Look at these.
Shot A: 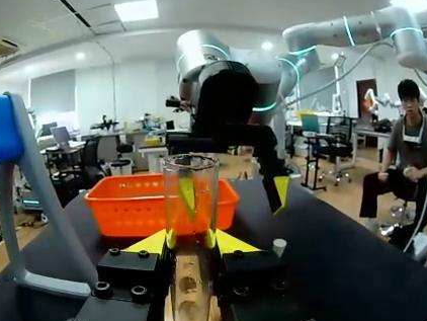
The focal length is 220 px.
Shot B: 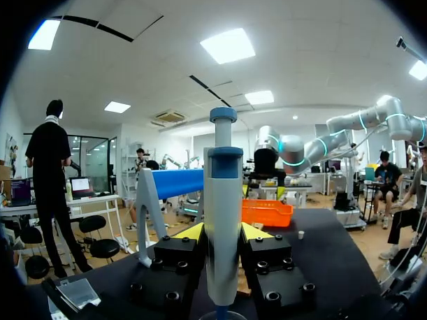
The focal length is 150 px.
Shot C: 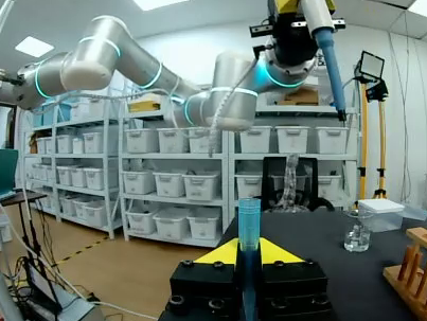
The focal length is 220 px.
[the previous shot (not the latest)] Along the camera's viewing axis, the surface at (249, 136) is 5.6 m out.
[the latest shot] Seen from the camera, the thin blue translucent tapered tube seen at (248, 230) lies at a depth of 0.1 m.
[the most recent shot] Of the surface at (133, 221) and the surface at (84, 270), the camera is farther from the surface at (133, 221).
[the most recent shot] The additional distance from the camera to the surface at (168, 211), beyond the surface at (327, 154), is 0.6 m.
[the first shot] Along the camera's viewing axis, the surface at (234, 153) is 5.1 m out.
